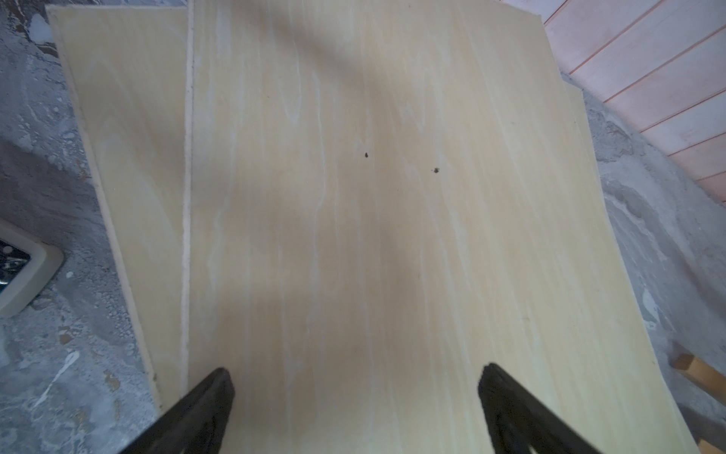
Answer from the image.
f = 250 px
- Work out how much the end effector should move sideways and vertically to point at the board at (404, 248). [inches] A rough figure will do. Answer in JSON. Positive means left and down.
- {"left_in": -1, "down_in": -1}
